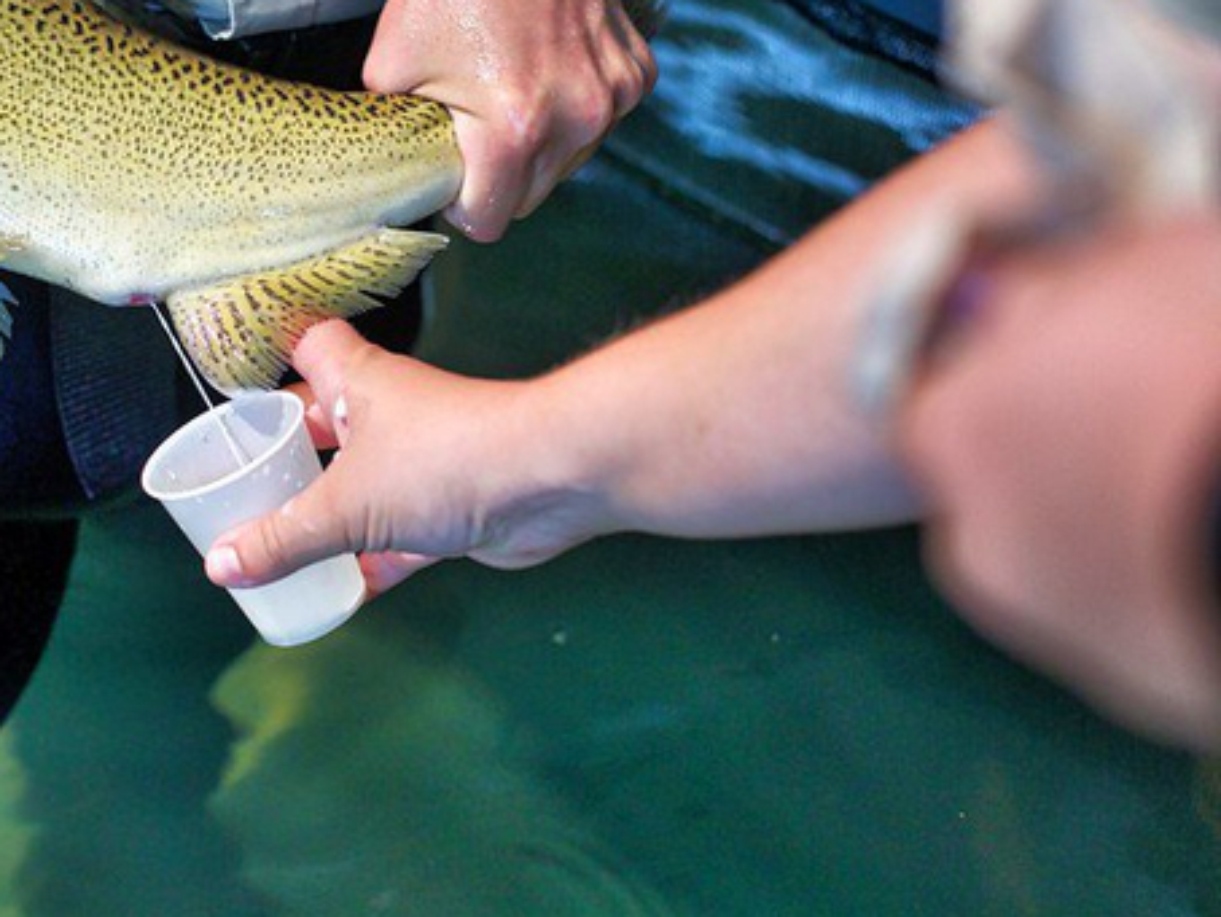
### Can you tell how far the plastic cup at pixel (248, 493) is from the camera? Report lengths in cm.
The z-distance from the camera to the plastic cup at pixel (248, 493) is 106.9 centimetres.

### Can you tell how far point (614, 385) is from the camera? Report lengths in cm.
The z-distance from the camera to point (614, 385) is 90.6 centimetres.

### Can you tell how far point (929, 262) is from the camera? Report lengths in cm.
The z-distance from the camera to point (929, 262) is 68.5 centimetres.

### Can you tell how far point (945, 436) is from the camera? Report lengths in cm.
The z-distance from the camera to point (945, 436) is 69.7 centimetres.

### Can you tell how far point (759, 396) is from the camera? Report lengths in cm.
The z-distance from the camera to point (759, 396) is 84.7 centimetres.

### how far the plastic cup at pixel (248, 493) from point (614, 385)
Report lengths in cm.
The actual distance between the plastic cup at pixel (248, 493) and point (614, 385) is close to 20.9 centimetres.

